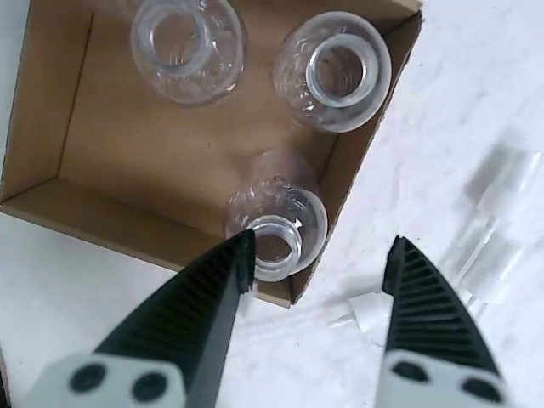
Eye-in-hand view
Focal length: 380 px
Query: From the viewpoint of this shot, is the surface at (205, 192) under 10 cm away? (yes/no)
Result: no
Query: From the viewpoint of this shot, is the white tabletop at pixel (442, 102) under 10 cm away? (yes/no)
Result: no
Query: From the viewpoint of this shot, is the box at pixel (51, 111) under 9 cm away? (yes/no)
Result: no
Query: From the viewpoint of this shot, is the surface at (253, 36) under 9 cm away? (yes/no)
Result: no
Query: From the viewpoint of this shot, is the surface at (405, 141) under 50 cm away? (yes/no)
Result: yes
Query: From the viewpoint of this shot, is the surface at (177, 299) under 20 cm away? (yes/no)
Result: yes
